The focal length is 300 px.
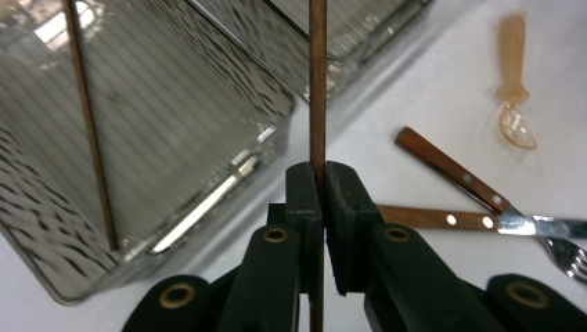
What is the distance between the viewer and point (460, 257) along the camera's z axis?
22.2cm

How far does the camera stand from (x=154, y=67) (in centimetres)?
24.7

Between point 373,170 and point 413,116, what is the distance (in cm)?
5.9

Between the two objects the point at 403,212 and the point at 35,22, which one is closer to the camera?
the point at 403,212

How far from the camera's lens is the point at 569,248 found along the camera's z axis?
22.5 centimetres

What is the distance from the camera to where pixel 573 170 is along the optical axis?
0.24 meters

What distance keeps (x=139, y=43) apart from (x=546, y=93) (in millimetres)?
352

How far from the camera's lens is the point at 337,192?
0.260ft

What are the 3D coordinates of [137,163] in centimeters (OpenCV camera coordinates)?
(-11.8, -0.1, 22.8)

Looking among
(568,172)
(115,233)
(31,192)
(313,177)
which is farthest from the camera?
(568,172)

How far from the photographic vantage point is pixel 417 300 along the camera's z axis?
50mm

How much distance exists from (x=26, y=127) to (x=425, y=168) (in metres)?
0.31

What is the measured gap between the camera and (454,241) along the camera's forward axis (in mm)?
225

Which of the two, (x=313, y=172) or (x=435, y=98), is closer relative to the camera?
(x=313, y=172)

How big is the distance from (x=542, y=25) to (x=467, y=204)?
0.622ft

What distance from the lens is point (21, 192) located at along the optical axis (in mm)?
177

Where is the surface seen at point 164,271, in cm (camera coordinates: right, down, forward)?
(-9.1, 7.6, 21.2)
